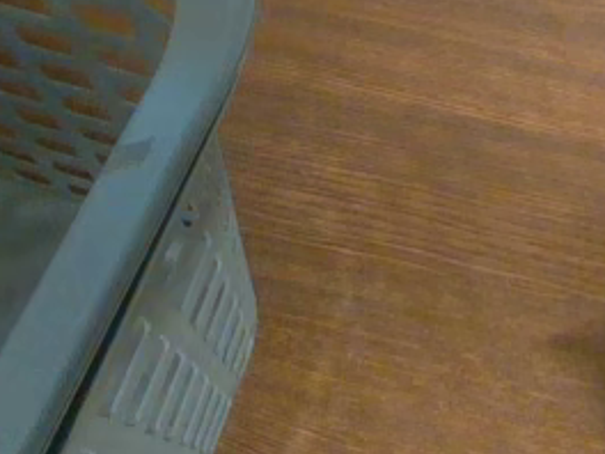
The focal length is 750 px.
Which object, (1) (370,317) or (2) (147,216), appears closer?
(2) (147,216)

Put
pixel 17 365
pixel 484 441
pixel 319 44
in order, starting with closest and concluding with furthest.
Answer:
pixel 17 365
pixel 484 441
pixel 319 44

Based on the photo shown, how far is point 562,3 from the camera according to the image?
0.492m

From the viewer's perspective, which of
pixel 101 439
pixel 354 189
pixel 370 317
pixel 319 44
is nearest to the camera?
pixel 101 439

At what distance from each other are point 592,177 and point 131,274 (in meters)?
0.360

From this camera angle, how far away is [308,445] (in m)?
0.406

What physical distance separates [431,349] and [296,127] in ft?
0.553

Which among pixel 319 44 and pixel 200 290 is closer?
pixel 200 290

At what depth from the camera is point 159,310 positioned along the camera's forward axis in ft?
0.781

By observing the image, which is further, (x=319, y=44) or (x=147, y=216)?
(x=319, y=44)

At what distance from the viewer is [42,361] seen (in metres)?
0.140

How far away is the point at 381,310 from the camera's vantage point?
1.407 ft

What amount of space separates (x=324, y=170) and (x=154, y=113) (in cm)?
31.5

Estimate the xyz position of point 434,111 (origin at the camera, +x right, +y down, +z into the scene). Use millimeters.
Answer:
(86, -75, 475)

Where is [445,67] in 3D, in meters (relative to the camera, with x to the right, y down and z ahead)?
(0.096, -0.106, 0.486)

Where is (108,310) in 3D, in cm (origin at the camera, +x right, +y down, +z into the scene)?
(-3.7, 1.6, 14.7)

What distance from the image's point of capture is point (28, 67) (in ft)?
1.070

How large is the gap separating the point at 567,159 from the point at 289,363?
0.208m

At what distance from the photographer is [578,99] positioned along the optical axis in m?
0.462

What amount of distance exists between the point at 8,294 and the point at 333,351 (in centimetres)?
19.1

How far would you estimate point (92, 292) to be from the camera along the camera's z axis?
14.4 centimetres

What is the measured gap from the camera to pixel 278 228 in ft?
1.507
